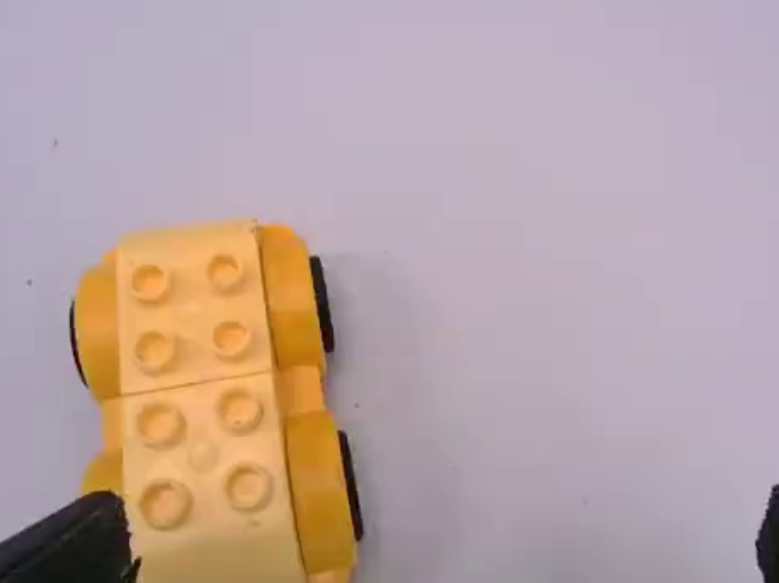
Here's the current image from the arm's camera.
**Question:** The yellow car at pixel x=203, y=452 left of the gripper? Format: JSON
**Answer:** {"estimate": true}

